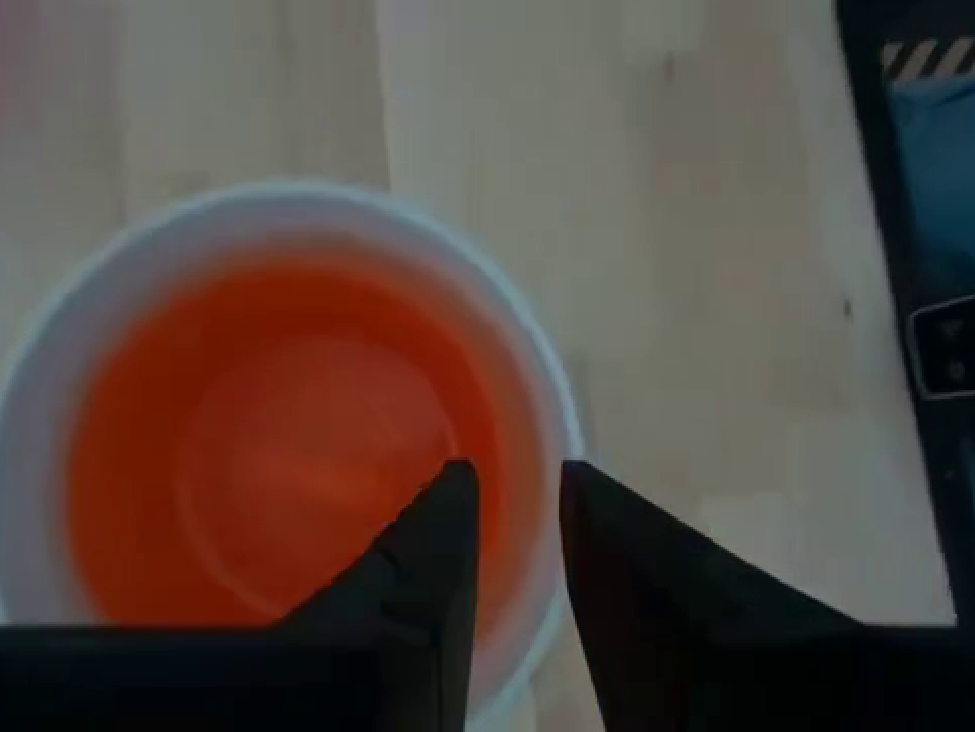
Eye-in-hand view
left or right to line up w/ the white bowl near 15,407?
Left

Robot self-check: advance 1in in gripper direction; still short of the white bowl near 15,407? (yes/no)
Yes

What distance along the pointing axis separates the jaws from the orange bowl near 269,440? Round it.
0.10m

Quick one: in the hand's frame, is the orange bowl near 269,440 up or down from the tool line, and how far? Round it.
Down: 0.04m

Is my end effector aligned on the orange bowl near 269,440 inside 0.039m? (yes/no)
No

